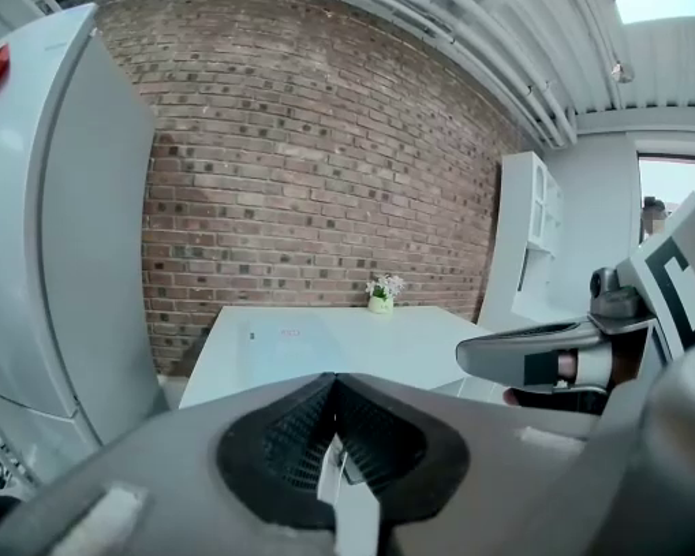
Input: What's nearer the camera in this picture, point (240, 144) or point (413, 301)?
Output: point (240, 144)
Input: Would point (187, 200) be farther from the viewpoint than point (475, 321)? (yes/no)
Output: No
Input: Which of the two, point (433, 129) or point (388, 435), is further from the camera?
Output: point (433, 129)
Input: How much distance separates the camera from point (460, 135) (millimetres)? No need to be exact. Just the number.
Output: 1155
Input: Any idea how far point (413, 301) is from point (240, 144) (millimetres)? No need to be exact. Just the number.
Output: 1211
